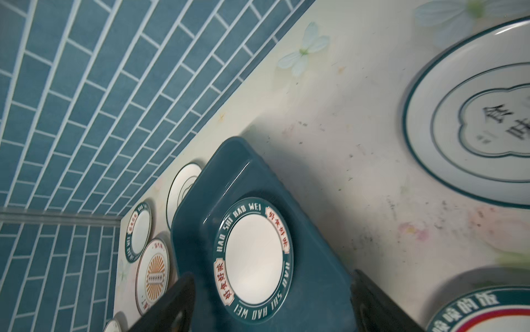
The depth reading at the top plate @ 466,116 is 8.3in.
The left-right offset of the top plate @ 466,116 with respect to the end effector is 8.9in right.
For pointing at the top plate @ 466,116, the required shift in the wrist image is up.
